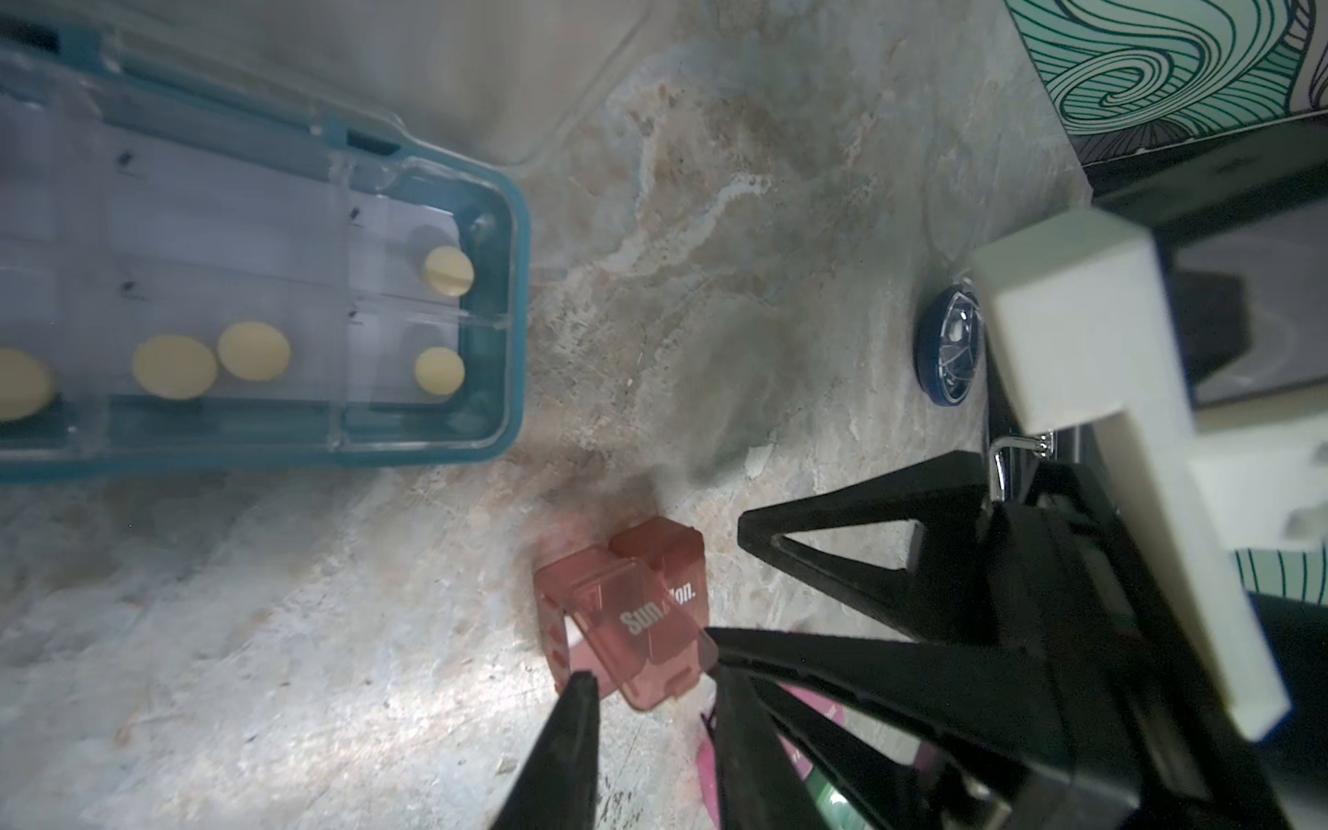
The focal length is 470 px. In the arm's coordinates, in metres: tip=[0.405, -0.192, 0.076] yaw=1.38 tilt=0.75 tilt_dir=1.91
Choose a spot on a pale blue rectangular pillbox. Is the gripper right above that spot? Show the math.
Pale blue rectangular pillbox: pixel (288, 287)
Where the gripper would land: (523, 570)
Offset right in the image ≈ -0.052 m
Offset up in the image ≈ 0.076 m
Image right, in the arm's axes = (cos(yaw), sin(yaw)) = (cos(1.38), sin(1.38)) = (0.190, 0.982)
Image up, in the arm's axes = (-sin(yaw), cos(yaw)) = (-0.982, 0.190)
Move = offset right × image right + offset up × image up = -0.052 × (0.190, 0.982) + 0.076 × (-0.982, 0.190) = (-0.085, -0.037) m
New position = tip + move = (0.405, -0.192) + (-0.085, -0.037) = (0.320, -0.229) m
Length of the move = √((-0.085)² + (-0.037)²) = 0.093 m
Lined up (within 0.02 m)? 0.093 ≥ 0.02, so no
